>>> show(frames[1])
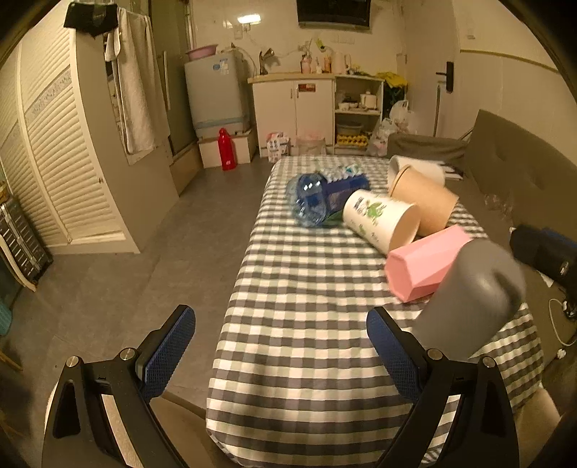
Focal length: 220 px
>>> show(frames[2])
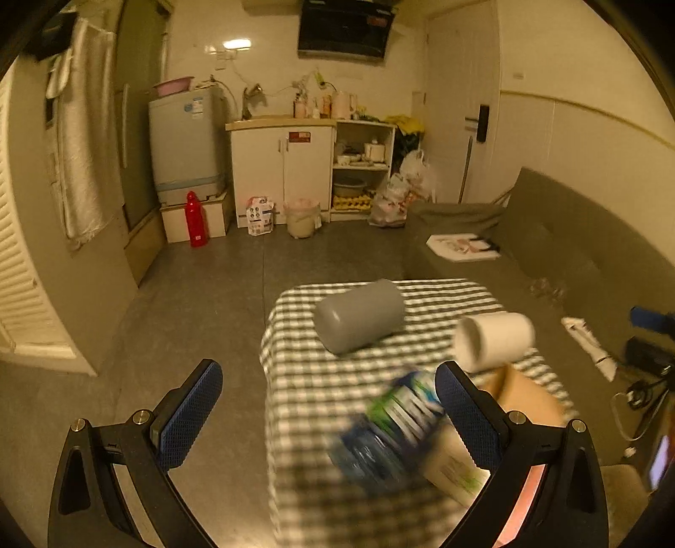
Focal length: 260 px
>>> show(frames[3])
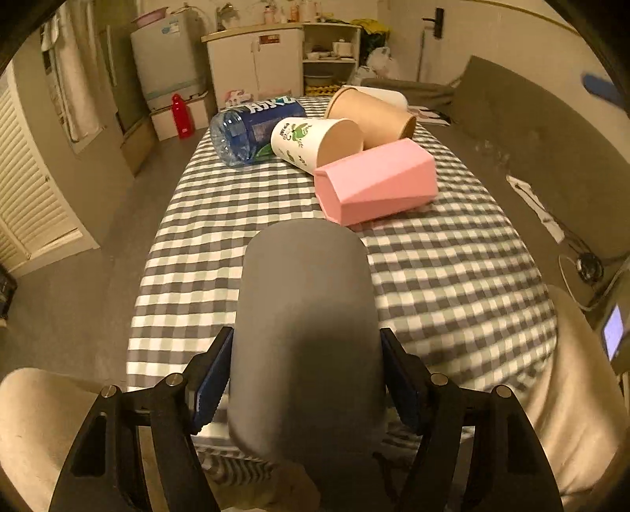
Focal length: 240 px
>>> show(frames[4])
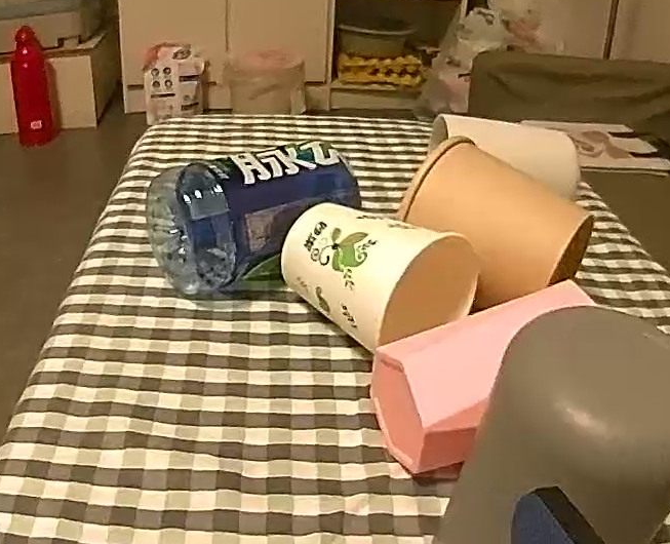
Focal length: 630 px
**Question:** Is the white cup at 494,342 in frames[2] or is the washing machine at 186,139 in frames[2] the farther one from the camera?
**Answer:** the washing machine

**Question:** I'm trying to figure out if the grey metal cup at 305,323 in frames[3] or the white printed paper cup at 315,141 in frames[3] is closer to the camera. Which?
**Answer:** the grey metal cup

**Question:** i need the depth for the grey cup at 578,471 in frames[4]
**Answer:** approx. 0.14 metres

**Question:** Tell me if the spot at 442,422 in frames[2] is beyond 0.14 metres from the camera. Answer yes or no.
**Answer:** yes

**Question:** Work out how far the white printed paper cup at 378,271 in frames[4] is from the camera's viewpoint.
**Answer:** approx. 0.27 metres

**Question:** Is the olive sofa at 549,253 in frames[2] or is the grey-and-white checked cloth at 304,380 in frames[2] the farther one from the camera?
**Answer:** the olive sofa

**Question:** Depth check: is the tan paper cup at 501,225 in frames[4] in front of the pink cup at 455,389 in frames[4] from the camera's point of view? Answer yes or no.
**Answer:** no

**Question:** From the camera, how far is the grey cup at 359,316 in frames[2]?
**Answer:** approx. 0.29 metres

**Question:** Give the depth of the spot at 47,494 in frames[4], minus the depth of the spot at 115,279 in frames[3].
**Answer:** -0.56 metres

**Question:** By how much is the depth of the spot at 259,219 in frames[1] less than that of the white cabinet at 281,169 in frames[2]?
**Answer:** 1.32 metres

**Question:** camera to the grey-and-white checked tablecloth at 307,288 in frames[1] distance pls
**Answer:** approx. 0.22 metres

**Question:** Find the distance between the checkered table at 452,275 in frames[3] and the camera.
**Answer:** approx. 0.17 metres

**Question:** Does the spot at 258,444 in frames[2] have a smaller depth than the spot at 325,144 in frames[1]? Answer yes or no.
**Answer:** yes

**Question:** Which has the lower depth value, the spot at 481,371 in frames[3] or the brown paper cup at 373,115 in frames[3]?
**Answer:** the spot at 481,371 in frames[3]

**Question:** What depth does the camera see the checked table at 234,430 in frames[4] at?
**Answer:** approx. 0.26 metres

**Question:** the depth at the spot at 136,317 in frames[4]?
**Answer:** approx. 0.32 metres

